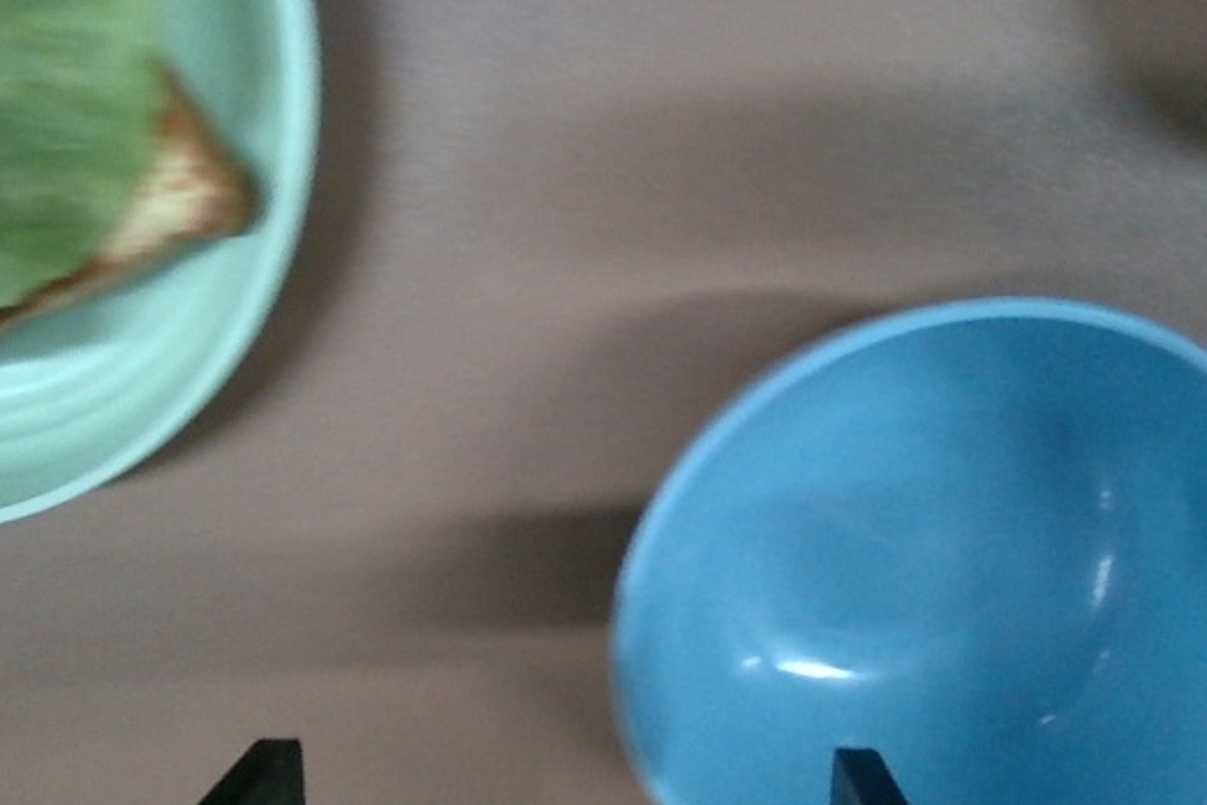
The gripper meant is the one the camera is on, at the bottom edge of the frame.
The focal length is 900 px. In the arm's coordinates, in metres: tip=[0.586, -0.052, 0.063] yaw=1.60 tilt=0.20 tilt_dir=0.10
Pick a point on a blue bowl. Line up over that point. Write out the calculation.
Blue bowl: pixel (1000, 544)
Where the gripper would land: (580, 623)
Offset right in the picture ~ 0.102 m
Offset up in the picture ~ 0.023 m
Picture right, in the arm's axes = (cos(yaw), sin(yaw)) = (cos(1.60), sin(1.60)) = (-0.029, 1.000)
Picture up, in the arm's axes = (-sin(yaw), cos(yaw)) = (-1.000, -0.029)
Move = offset right * picture right + offset up * picture up = 0.102 * (-0.029, 1.000) + 0.023 * (-1.000, -0.029) = (-0.026, 0.101) m
New position = tip + move = (0.586, -0.052) + (-0.026, 0.101) = (0.560, 0.049) m
Distance to move = sqrt((-0.026)**2 + 0.101**2) = 0.104 m
Lined up before moving (within 0.02 m)? 0.104 >= 0.02, so no
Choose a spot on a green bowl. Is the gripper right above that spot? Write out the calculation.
Green bowl: pixel (49, 412)
Where the gripper would land: (580, 623)
Offset right in the picture ~ -0.118 m
Offset up in the picture ~ 0.061 m
Picture right, in the arm's axes = (cos(yaw), sin(yaw)) = (cos(1.60), sin(1.60)) = (-0.029, 1.000)
Picture up, in the arm's axes = (-sin(yaw), cos(yaw)) = (-1.000, -0.029)
Move = offset right * picture right + offset up * picture up = -0.118 * (-0.029, 1.000) + 0.061 * (-1.000, -0.029) = (-0.058, -0.120) m
New position = tip + move = (0.586, -0.052) + (-0.058, -0.120) = (0.528, -0.172) m
Distance to move = sqrt((-0.058)**2 + (-0.120)**2) = 0.133 m
Lined up (within 0.02 m)? 0.133 >= 0.02, so no
